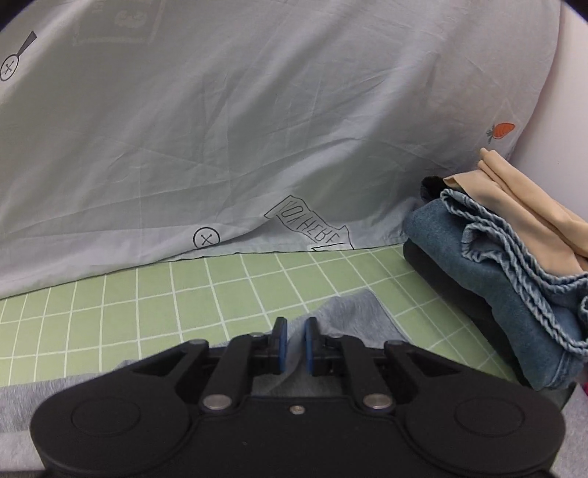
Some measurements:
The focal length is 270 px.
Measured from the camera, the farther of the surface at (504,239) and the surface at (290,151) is the surface at (290,151).
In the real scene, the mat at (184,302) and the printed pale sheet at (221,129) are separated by 16.2 centimeters, point to point.
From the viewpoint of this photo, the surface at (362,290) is 25.9 centimeters away.
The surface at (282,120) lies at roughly 23.1 centimeters from the camera.
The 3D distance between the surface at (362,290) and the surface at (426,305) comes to 8.0 centimeters.
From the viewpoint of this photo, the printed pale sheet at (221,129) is 22.5 centimeters away.
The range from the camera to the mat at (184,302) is 23.3 centimeters.
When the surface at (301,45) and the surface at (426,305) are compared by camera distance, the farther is the surface at (426,305).
